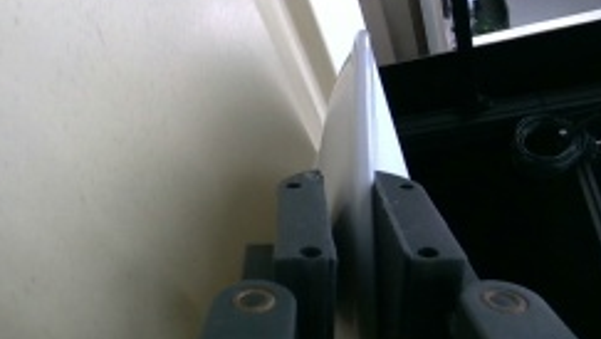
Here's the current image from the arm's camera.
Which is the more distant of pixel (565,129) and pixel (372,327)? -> pixel (565,129)
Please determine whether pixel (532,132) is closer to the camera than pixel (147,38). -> nope
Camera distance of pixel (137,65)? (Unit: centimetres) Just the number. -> 12.6
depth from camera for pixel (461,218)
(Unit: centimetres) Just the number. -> 134.9
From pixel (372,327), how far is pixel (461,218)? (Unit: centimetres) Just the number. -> 132.2
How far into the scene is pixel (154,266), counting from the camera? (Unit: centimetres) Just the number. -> 12.0
